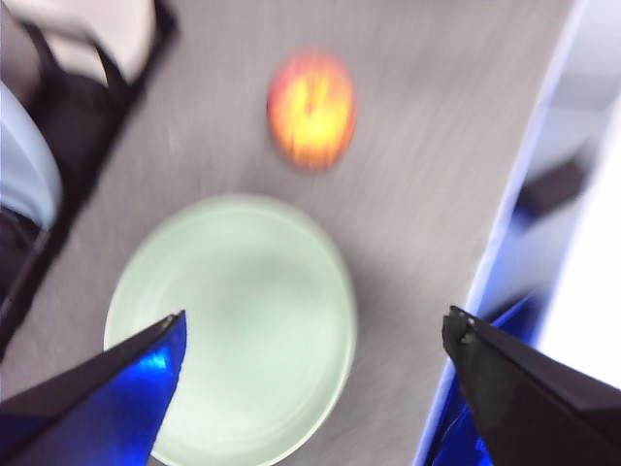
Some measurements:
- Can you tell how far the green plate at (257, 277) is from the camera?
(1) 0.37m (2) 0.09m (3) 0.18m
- 1
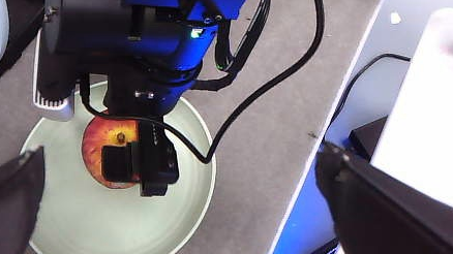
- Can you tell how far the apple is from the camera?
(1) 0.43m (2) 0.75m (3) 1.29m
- 1
